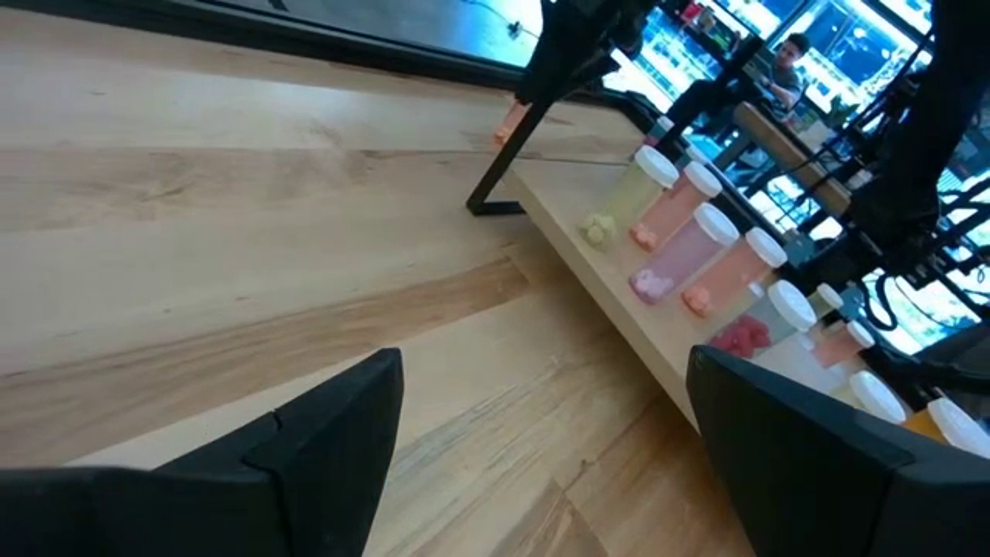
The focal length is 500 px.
Input: Is the pink bottle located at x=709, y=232 over 2 inches across?
A: No
B: Yes
Output: A: No
Input: In the wrist camera's frame, what's the left/right, up/down and forward/back translation from the white cap located at x=789, y=300 to the pink bottle located at x=709, y=232?
A: 1.3 inches left, 1.4 inches up and 0.6 inches forward
B: 1.3 inches left, 1.4 inches down and 0.6 inches forward
C: 1.3 inches right, 1.4 inches down and 0.6 inches forward
D: 1.3 inches right, 1.4 inches up and 0.6 inches forward
Output: A: 1.3 inches left, 1.4 inches up and 0.6 inches forward
